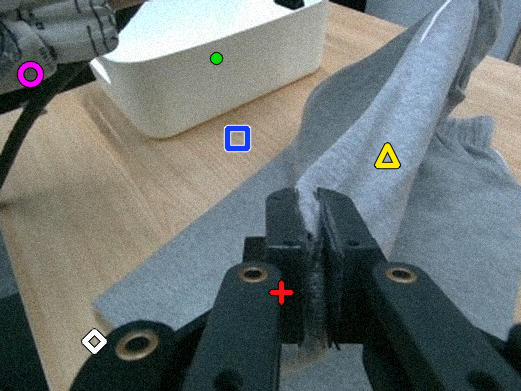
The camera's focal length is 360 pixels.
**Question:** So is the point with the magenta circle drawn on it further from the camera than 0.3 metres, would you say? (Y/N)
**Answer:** N

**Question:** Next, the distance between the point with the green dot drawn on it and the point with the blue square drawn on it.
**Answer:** 0.084 metres

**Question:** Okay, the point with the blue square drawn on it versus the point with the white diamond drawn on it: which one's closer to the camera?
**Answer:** the point with the white diamond drawn on it

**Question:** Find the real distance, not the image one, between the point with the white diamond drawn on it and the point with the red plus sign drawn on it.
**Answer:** 0.227 metres

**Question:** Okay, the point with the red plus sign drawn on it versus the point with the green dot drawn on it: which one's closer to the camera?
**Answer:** the point with the red plus sign drawn on it

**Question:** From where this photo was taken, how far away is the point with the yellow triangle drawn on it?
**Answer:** 0.162 metres

